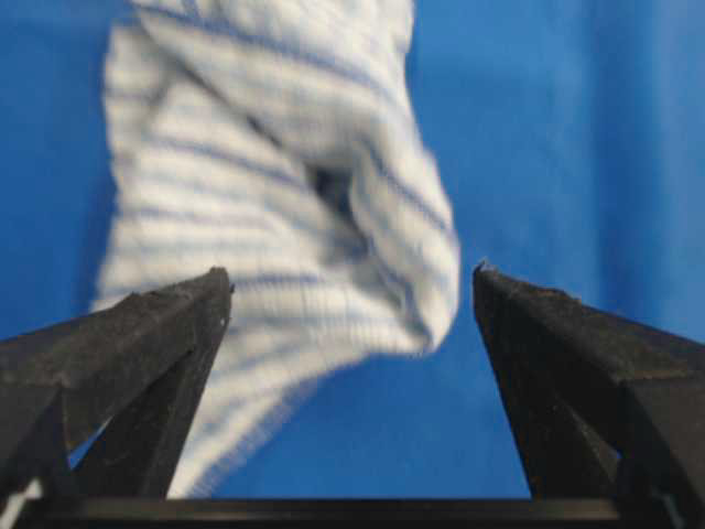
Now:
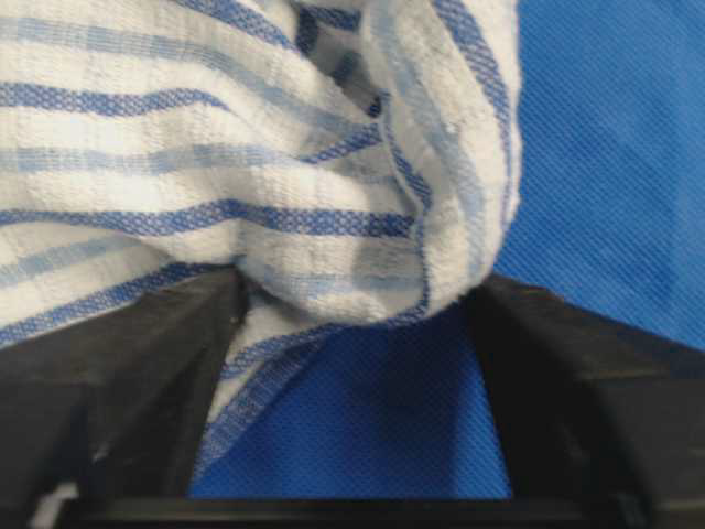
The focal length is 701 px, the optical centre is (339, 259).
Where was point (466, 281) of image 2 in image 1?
moved
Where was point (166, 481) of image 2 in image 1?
on the gripper
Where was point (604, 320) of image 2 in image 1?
on the gripper
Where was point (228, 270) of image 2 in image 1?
moved
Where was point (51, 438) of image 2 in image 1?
on the gripper
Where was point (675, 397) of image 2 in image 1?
on the gripper
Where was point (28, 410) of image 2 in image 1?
on the gripper
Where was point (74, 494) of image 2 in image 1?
on the gripper
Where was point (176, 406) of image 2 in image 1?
on the gripper
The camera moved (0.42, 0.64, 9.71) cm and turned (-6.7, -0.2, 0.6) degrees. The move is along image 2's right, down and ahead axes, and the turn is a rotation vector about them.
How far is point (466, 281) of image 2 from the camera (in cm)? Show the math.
Match in image 1: it moved, so can't triangulate
Depth ≈ 13.5 cm
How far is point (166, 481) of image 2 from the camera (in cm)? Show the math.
Match in image 1: it moves with the camera, so can't triangulate
Depth ≈ 12.4 cm
